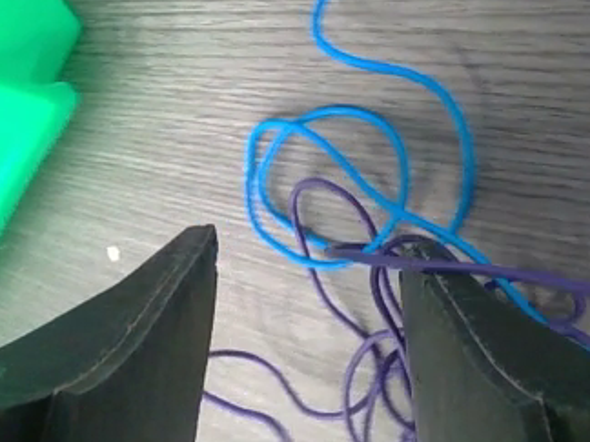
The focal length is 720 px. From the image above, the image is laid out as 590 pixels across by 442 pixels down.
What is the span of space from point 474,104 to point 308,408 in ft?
0.373

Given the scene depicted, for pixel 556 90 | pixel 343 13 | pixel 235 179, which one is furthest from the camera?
pixel 235 179

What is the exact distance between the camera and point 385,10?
5.60 inches

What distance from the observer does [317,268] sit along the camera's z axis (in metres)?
0.185

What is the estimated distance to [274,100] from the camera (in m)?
0.172

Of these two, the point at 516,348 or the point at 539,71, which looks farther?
the point at 539,71

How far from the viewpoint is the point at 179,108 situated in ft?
0.639

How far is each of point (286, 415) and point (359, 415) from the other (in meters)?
0.030

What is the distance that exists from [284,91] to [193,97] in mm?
32

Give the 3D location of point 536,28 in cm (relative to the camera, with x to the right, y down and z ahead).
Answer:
(4.4, -3.5, 12.5)

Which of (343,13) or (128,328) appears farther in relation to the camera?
(343,13)

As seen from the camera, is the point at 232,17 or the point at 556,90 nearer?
the point at 556,90

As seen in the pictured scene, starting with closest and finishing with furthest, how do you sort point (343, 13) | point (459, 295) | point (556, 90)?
point (459, 295), point (556, 90), point (343, 13)

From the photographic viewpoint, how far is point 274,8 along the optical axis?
16.0 cm

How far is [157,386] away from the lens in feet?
0.327

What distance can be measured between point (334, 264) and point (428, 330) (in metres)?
0.070

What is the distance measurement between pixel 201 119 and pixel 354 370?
7.9 cm

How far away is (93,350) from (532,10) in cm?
9.3

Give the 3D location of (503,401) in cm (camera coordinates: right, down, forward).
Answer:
(1.9, 1.7, 6.7)

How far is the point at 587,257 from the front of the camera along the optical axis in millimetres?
138

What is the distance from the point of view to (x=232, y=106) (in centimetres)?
18.2

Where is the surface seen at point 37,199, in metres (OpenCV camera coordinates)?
(-0.095, -0.008, 0.266)

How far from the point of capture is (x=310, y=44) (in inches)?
6.21
